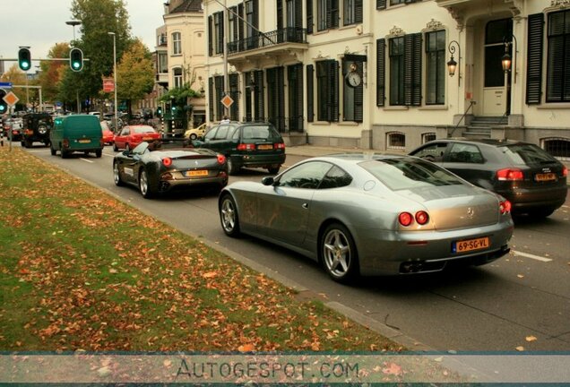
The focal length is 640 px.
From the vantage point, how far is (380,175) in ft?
23.8

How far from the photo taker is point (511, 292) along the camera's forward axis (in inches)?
267

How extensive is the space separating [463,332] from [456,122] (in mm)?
20571

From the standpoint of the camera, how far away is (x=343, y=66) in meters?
32.3

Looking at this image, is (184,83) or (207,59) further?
(184,83)

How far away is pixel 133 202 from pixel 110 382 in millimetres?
10193

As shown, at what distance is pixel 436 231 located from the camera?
21.2 ft

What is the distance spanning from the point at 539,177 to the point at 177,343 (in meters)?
7.79

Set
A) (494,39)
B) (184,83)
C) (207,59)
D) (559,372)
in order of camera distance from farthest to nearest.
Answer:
1. (184,83)
2. (207,59)
3. (494,39)
4. (559,372)

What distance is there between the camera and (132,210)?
12250 mm

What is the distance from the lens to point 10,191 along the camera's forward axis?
48.7ft

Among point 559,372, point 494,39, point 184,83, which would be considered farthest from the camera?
point 184,83

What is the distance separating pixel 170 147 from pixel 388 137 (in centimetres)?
1510

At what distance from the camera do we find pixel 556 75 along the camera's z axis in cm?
2142

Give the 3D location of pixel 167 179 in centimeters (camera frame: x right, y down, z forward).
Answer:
(-263, -31, 1427)

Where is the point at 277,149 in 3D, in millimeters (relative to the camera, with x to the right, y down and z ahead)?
(-241, -1402, 20234)

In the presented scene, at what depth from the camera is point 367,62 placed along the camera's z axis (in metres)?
30.3

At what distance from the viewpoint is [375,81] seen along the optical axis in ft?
98.8

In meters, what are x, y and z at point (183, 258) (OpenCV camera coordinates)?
(-1.26, 0.80, 7.90)

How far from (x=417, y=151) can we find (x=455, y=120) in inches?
525

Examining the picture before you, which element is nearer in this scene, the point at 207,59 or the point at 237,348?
the point at 237,348

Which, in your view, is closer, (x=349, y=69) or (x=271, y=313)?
(x=271, y=313)

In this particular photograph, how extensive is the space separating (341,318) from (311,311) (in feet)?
1.06
